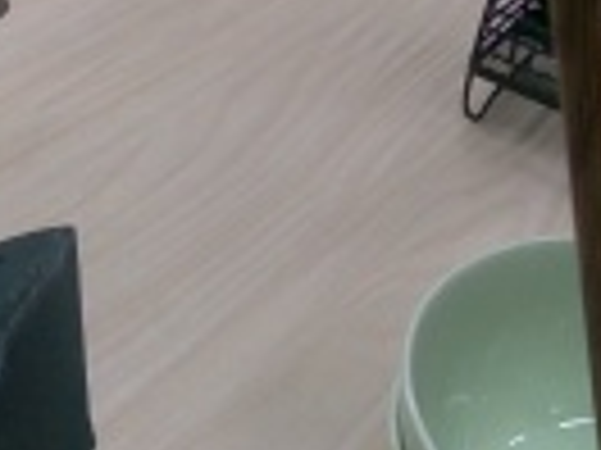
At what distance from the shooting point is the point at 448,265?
380mm

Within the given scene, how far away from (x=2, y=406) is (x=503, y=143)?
1.324ft

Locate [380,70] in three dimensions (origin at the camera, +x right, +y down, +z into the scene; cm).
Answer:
(3.9, -7.7, 49.0)

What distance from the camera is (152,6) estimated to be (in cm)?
50.0

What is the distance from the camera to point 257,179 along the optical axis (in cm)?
40.2

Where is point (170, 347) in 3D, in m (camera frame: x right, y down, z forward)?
(-0.043, 0.040, 0.324)

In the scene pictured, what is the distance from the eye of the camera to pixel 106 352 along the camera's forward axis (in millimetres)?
317

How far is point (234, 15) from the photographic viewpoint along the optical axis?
50.9cm

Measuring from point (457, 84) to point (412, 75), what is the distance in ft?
0.076

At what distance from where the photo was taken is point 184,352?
1.057 ft

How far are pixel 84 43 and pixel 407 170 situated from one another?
0.539ft

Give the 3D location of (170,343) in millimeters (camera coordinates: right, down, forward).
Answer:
(-43, 39, 325)

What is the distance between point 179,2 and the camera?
20.11 inches

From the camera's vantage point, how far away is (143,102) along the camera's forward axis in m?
0.433

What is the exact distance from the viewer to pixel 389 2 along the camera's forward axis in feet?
1.809
